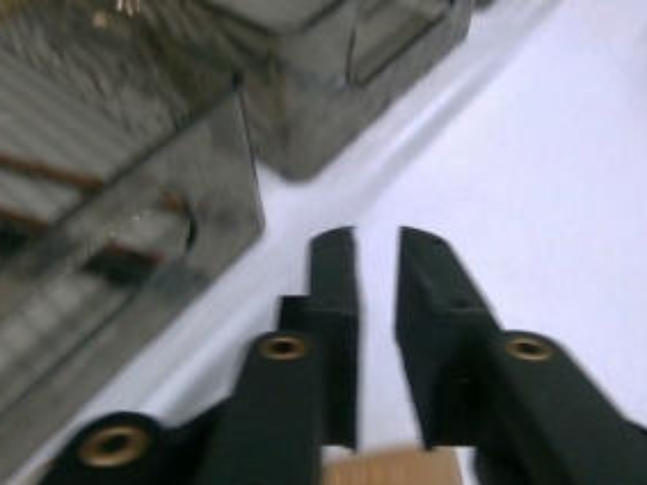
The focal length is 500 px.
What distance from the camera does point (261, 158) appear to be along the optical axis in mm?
226

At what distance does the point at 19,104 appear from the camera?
0.256 m

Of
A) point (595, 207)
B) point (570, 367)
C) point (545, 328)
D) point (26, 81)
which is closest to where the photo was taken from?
point (570, 367)

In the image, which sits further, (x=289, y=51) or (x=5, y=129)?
(x=5, y=129)

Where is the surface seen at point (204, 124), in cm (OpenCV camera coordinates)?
(-3.4, -3.4, 14.2)

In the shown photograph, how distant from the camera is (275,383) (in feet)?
0.210

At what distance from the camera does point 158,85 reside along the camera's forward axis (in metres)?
0.237

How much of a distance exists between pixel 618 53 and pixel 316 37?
19.7 centimetres

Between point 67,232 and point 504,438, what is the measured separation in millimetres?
108

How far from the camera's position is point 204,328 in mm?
186

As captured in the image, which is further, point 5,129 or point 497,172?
point 5,129

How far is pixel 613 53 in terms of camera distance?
0.270m

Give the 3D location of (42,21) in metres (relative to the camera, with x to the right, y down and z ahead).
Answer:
(-0.168, -0.132, 0.296)

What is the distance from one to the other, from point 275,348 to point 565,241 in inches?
6.66

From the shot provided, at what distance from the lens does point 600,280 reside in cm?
19.2

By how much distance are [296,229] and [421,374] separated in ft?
0.435

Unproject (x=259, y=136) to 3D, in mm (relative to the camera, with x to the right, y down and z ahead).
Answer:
(-27, -45, 212)

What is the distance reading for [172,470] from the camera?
0.058 m

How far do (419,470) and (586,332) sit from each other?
0.084 meters

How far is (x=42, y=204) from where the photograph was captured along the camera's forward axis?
0.218m

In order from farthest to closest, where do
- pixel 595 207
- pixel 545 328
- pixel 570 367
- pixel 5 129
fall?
pixel 5 129 → pixel 595 207 → pixel 545 328 → pixel 570 367

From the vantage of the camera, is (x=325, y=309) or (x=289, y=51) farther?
(x=289, y=51)

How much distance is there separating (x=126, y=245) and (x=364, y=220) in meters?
0.098
